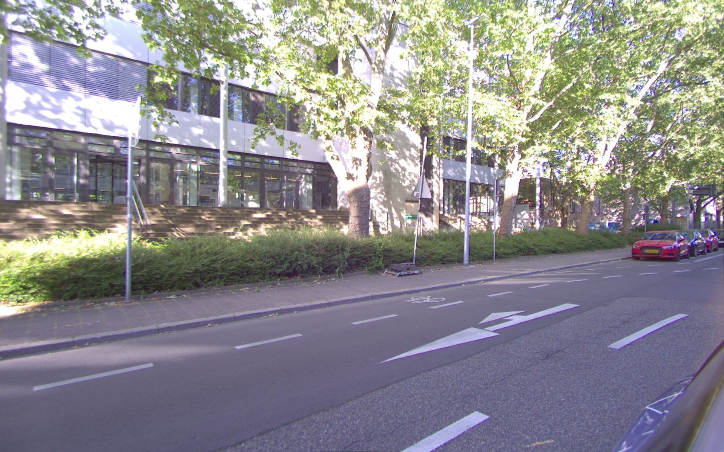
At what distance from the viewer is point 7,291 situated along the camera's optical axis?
6.09 metres

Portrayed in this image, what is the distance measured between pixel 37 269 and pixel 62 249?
1.02 m

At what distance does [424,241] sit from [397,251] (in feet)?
6.72

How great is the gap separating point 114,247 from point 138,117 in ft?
10.2

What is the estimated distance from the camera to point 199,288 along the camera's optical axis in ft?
25.9

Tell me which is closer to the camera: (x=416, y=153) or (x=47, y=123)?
(x=47, y=123)

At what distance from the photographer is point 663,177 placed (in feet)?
97.1

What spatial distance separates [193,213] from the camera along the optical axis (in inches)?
611

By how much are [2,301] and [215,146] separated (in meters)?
15.6

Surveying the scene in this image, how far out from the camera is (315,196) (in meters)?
25.1

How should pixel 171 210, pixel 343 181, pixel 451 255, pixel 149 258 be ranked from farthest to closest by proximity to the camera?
pixel 171 210, pixel 451 255, pixel 343 181, pixel 149 258

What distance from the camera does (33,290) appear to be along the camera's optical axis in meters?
6.30

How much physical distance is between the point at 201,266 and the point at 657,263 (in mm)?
17127

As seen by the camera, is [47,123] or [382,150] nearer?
[47,123]

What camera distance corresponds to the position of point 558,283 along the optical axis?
10.0 m

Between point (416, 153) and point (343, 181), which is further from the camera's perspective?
point (416, 153)

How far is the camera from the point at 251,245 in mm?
9249

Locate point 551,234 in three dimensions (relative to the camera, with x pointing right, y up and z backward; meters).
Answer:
(10.68, -0.69, -20.63)

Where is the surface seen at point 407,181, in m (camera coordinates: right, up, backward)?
(3.11, 2.42, -23.28)

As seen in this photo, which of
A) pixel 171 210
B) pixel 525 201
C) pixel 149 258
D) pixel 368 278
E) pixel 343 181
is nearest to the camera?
pixel 149 258

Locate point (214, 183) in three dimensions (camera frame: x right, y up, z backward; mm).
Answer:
(-23632, 6058, -62010)

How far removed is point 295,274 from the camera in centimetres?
961

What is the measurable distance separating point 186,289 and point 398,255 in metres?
6.23
